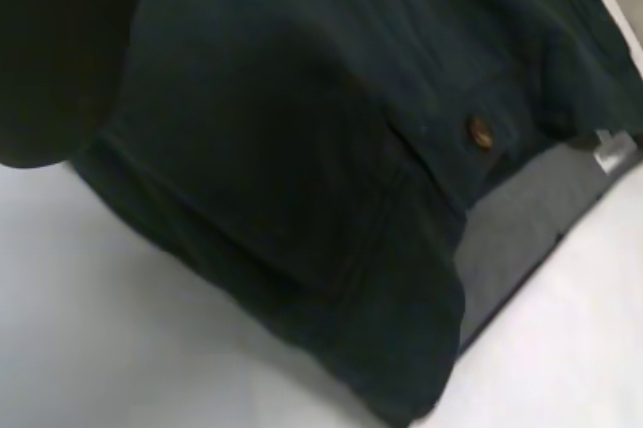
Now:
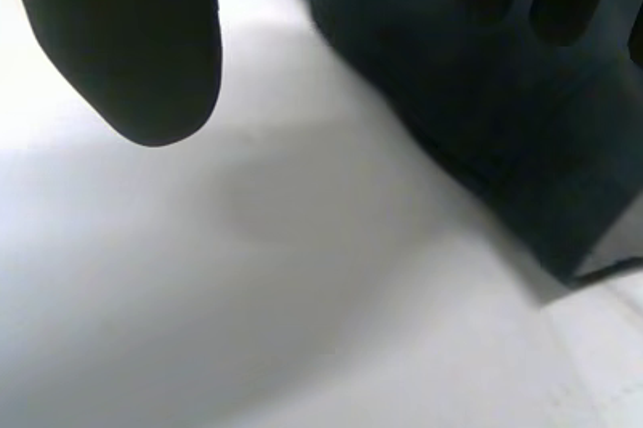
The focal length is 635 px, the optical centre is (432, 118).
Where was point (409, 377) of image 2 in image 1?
out of view
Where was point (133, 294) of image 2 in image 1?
out of view
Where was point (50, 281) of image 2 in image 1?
out of view
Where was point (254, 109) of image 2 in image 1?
out of view
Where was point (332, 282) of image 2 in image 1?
out of view
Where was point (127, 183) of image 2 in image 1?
out of view
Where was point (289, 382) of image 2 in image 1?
out of view
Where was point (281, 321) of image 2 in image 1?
out of view
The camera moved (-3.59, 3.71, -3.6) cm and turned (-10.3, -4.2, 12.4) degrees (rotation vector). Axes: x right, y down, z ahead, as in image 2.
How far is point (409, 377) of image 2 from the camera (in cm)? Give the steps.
Match in image 1: out of view, so can't triangulate
Depth ≈ 17.3 cm
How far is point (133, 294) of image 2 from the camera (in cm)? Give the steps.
Match in image 1: out of view, so can't triangulate
Depth ≈ 15.6 cm
